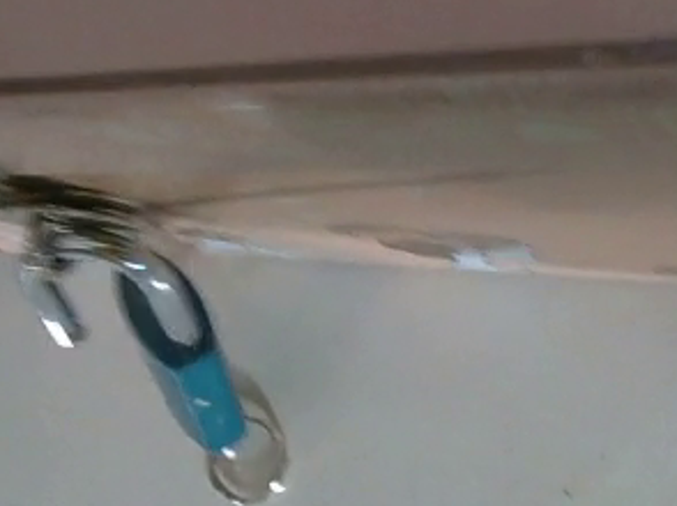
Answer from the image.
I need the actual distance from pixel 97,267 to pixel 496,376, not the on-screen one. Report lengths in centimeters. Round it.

I'd say 9 centimeters.

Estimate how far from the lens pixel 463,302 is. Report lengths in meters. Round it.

Looks like 0.15 meters.

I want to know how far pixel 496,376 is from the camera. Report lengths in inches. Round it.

6 inches, roughly.

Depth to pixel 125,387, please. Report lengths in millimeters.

Roughly 187 millimeters.

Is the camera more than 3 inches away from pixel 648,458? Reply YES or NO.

YES

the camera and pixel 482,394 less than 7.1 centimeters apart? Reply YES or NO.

NO

